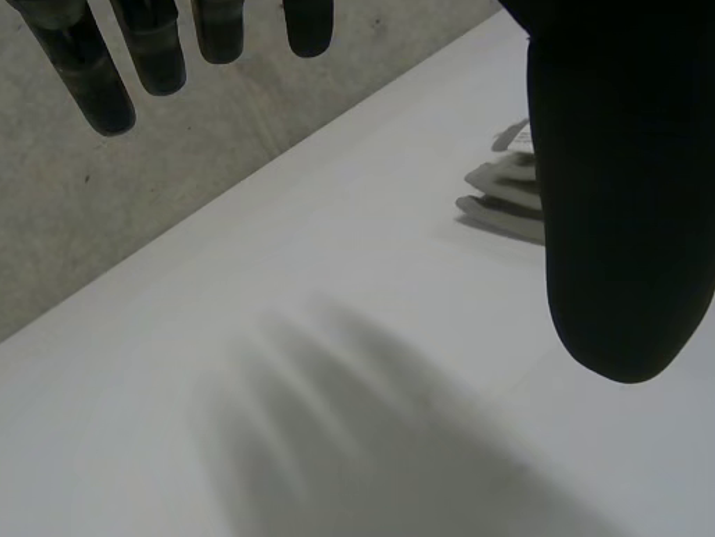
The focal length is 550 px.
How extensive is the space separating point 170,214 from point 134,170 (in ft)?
0.22

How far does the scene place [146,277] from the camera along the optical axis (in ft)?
1.80

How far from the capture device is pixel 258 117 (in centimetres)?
67.5

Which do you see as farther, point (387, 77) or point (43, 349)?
point (387, 77)

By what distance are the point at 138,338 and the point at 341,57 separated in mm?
459

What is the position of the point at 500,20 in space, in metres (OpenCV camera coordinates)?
(0.196, -0.344, 0.758)

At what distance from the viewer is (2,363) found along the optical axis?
1.713 feet

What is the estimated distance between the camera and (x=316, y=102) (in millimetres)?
706

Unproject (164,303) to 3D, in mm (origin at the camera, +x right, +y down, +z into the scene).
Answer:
(-169, 31, 471)

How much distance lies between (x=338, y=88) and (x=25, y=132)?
376mm

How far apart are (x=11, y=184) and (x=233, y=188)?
0.24 metres

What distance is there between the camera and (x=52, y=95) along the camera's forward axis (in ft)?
1.85

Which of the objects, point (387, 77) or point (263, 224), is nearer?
point (263, 224)

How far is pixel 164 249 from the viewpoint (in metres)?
0.59

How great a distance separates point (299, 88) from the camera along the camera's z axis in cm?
69.2

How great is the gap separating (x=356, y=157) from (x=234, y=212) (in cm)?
14.8

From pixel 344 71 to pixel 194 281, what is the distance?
0.38 meters

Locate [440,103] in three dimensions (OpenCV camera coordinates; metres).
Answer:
(0.086, -0.173, 0.574)

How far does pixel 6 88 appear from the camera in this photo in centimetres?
54.2

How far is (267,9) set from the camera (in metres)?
0.65
